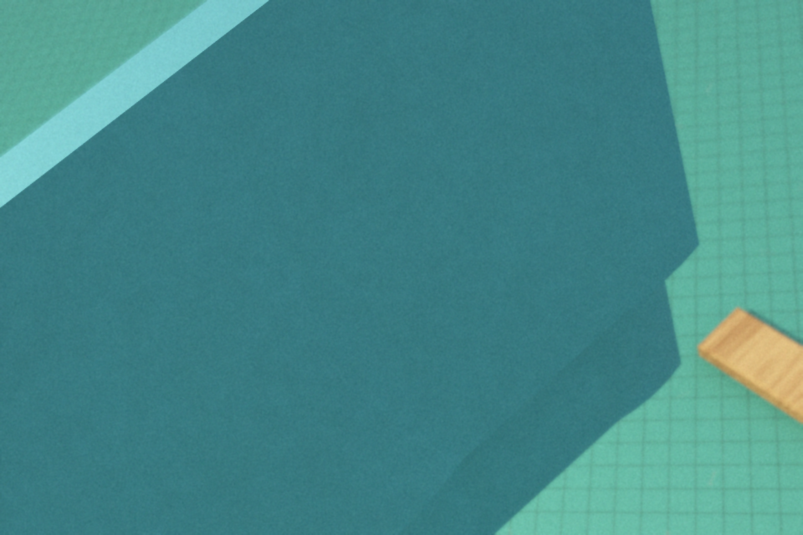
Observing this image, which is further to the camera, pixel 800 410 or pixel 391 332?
pixel 800 410

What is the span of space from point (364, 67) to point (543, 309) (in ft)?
0.329

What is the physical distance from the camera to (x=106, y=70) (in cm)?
88.6

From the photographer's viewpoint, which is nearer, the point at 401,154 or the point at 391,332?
the point at 401,154

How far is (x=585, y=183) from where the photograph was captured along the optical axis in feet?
0.937

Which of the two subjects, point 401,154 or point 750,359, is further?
point 750,359

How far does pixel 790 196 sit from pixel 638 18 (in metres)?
0.386

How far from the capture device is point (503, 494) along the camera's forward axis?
374 millimetres

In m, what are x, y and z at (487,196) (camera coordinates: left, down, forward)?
(-0.020, -0.016, 0.265)

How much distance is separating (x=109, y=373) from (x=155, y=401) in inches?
0.57

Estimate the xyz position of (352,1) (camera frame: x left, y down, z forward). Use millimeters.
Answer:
(9, -50, 216)

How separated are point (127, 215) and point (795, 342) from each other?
424 mm

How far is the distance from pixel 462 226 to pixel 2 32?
2.637 ft

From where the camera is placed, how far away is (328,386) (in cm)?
26.0

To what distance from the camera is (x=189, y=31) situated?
20.1cm

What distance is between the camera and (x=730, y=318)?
57.2 centimetres

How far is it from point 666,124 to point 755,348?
0.292 meters

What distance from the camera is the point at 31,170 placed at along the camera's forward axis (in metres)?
0.192

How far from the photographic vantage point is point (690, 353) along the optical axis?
0.580 m

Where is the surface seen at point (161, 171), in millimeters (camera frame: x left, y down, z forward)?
(43, -17, 207)

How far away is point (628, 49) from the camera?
10.70 inches

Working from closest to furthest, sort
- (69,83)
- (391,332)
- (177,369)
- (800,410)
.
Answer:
(177,369)
(391,332)
(800,410)
(69,83)

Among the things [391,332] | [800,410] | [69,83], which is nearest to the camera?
[391,332]
